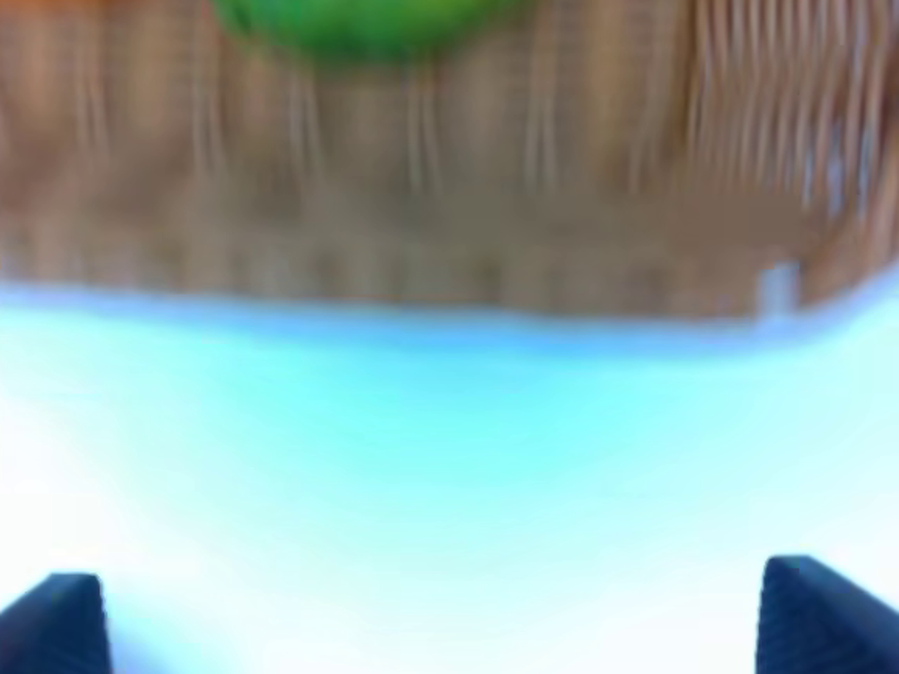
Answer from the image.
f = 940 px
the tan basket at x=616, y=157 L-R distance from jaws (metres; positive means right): 0.049
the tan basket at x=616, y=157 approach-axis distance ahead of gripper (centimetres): 13.1
